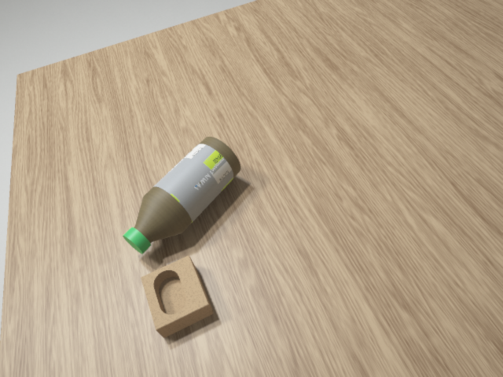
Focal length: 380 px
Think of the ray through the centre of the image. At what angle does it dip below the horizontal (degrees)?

51 deg

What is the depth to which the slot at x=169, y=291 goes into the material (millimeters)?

17 mm

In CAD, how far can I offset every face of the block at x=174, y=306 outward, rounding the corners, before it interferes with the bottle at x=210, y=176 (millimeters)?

26 mm

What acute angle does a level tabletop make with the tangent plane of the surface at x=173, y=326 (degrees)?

89 deg

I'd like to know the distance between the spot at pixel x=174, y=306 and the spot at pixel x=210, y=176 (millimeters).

149 mm

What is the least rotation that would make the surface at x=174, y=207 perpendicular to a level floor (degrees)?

45 deg

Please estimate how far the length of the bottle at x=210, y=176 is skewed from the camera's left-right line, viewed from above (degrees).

53 deg

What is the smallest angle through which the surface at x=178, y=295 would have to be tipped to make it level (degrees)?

0 deg

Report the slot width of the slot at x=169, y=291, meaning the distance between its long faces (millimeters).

28 mm

